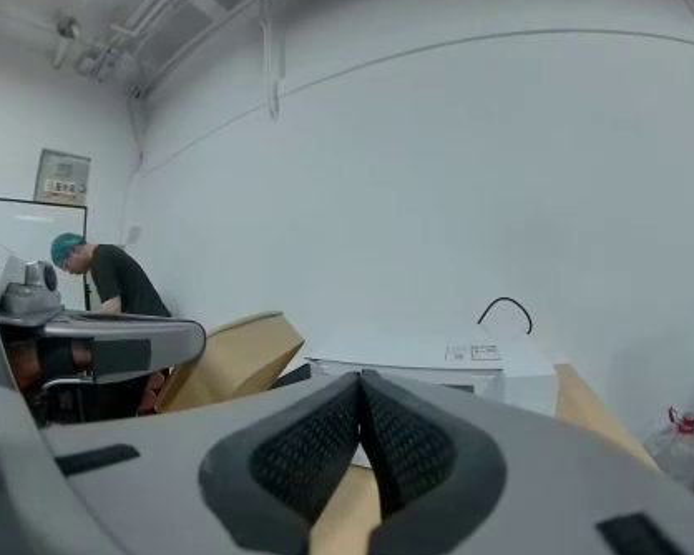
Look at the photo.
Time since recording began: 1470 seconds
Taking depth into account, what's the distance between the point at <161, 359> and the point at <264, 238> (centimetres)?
approx. 110.4 centimetres
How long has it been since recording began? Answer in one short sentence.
It has been 1470 seconds since recording began.
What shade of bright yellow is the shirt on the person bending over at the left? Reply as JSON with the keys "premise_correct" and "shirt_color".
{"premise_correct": false, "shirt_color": "dark grey or black"}
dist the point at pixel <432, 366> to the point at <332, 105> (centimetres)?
approx. 111.5 centimetres
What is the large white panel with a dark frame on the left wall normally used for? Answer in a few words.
Writing and drawing with markers
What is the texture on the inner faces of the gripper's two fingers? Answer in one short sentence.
The inner faces are black with a fine, bumpy, grid-like texture.
